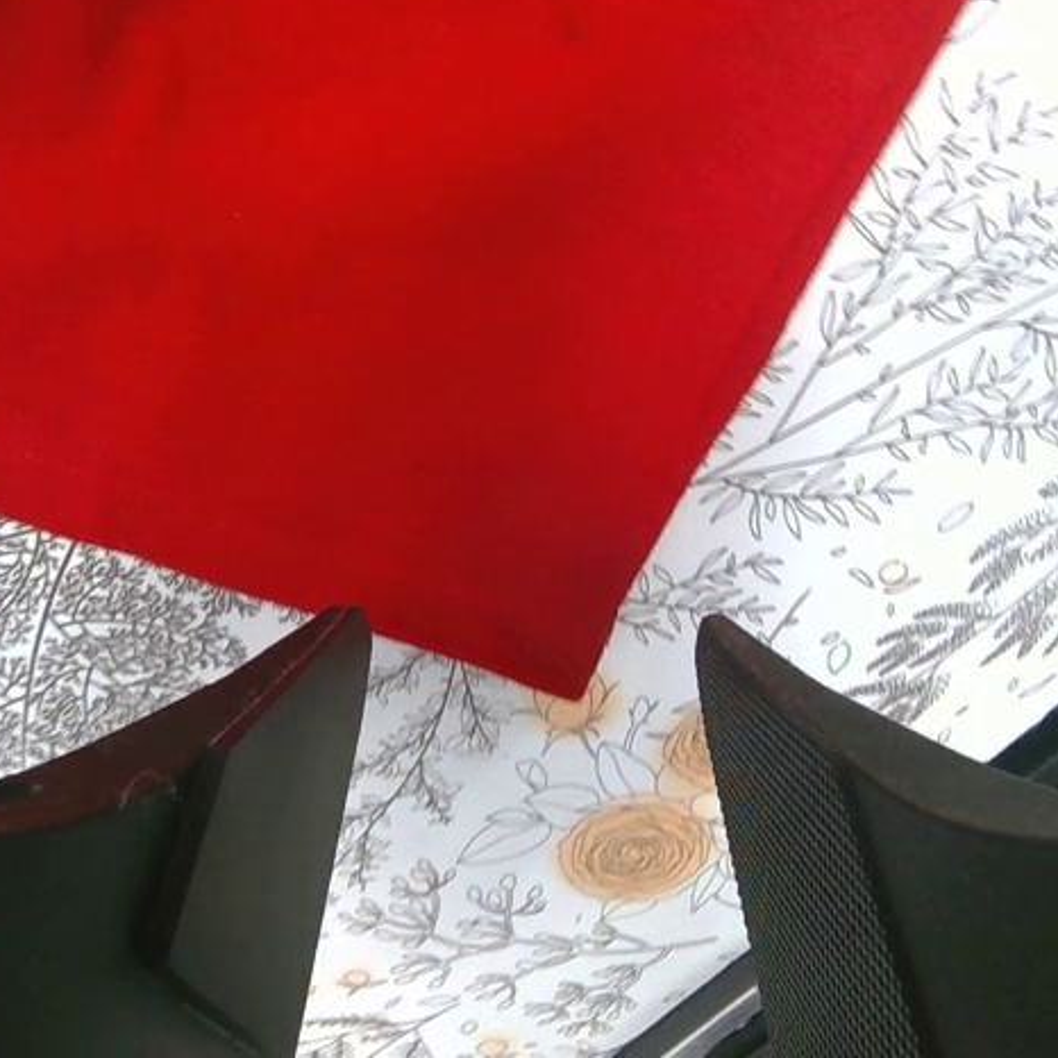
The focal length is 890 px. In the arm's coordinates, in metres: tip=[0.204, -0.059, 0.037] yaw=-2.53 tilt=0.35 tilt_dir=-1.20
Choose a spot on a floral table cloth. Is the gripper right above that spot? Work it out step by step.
Floral table cloth: at (988, 466)
Going straight down, the gripper lands at: (515, 541)
Gap right in the image ~ 0.092 m
Gap up in the image ~ 0.013 m
Image right, in the arm's axes = (cos(yaw), sin(yaw)) = (cos(-2.53), sin(-2.53)) = (-0.819, -0.574)
Image up, in the arm's axes = (-sin(yaw), cos(yaw)) = (0.574, -0.819)
Move = gap right * image right + gap up * image up = 0.092 * (-0.819, -0.574) + 0.013 * (0.574, -0.819) = (-0.068, -0.063) m
Goal = tip + move = (0.204, -0.059) + (-0.068, -0.063) = (0.136, -0.122) m
Length of the move = sqrt((-0.068)**2 + (-0.063)**2) = 0.093 m
Lined up (within 0.02 m)? 0.093 >= 0.02, so no
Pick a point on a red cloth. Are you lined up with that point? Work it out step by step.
Red cloth: at (312, 287)
Going straight down, the gripper lands at: (515, 541)
Gap right in the image ~ -0.033 m
Gap up in the image ~ 0.051 m
Image right, in the arm's axes = (cos(yaw), sin(yaw)) = (cos(-2.53), sin(-2.53)) = (-0.819, -0.574)
Image up, in the arm's axes = (-sin(yaw), cos(yaw)) = (0.574, -0.819)
Move = gap right * image right + gap up * image up = -0.033 * (-0.819, -0.574) + 0.051 * (0.574, -0.819) = (0.056, -0.023) m
Goal = tip + move = (0.204, -0.059) + (0.056, -0.023) = (0.260, -0.082) m
Length of the move = sqrt(0.056**2 + (-0.023)**2) = 0.061 m
Lined up (within 0.02 m)? 0.061 >= 0.02, so no
